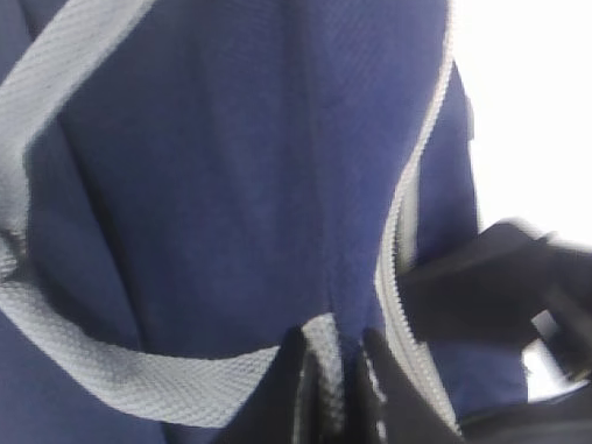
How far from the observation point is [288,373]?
96mm

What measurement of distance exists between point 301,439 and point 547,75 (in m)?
0.582

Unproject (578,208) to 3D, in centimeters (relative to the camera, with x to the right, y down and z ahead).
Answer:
(28.3, -1.4, 56.6)

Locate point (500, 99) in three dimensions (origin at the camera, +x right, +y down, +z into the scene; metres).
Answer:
(0.187, -0.112, 0.518)

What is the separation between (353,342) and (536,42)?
55.9 centimetres

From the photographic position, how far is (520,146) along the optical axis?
525mm

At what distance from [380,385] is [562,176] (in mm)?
535

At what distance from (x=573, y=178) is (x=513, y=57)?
0.453 ft

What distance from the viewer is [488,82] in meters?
0.511

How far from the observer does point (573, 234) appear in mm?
553

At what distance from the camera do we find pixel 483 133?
49.6 cm

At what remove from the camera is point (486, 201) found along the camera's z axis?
48.5 cm

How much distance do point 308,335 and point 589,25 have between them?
674mm

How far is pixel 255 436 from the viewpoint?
78mm

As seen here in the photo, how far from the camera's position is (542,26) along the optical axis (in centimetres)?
58.2

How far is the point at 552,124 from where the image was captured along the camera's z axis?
1.849ft

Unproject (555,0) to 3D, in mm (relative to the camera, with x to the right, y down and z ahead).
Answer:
(277, -237, 605)
